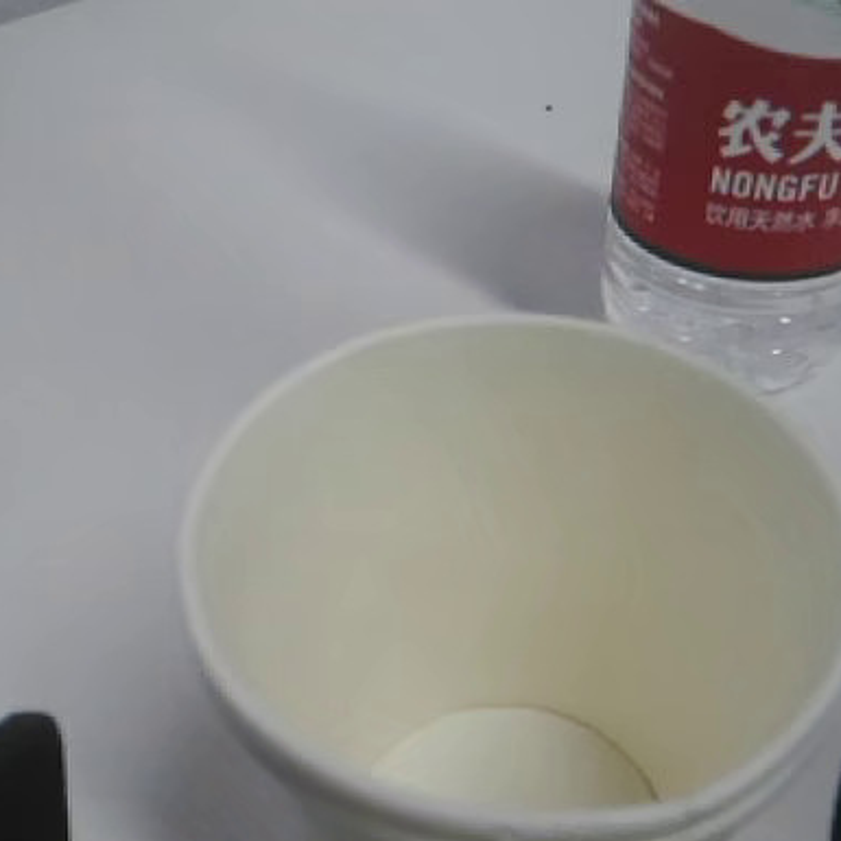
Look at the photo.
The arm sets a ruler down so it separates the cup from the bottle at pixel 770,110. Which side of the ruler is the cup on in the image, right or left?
Left
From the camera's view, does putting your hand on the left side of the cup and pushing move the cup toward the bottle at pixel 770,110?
Yes
